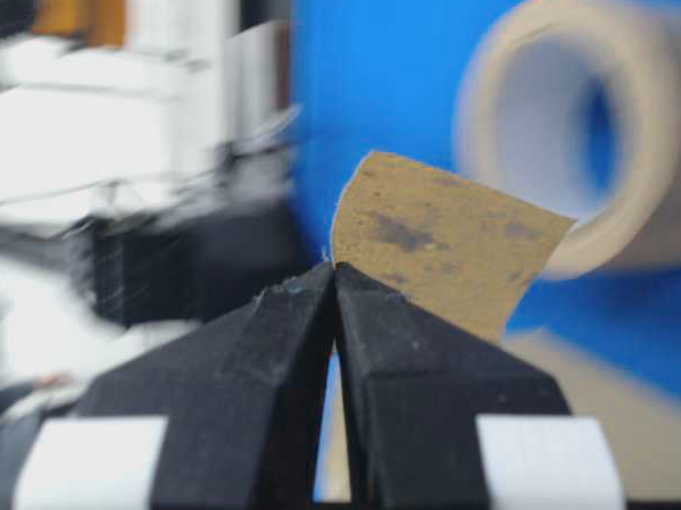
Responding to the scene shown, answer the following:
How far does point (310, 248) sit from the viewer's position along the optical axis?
1.865 ft

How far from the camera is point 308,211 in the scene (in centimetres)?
56.1

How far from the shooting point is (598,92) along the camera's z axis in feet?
0.96

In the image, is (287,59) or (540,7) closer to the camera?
(540,7)

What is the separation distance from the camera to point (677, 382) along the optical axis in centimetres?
26.9

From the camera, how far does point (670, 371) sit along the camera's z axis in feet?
0.89

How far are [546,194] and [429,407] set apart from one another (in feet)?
0.77

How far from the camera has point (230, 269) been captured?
1.765 ft

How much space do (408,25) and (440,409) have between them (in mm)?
372

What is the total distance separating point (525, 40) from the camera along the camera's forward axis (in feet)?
0.86

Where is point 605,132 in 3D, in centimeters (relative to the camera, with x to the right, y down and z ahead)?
(10.7, -5.0, 29.4)

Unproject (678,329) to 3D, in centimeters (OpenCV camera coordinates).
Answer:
(12.4, 2.8, 26.7)

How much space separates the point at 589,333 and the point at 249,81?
40.0 cm

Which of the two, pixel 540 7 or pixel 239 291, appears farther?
pixel 239 291

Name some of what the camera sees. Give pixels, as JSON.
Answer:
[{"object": "tape", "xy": [446, 244]}]

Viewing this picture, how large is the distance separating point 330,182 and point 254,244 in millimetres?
78

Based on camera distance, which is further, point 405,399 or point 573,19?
point 573,19

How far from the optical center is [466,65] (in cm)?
37.0
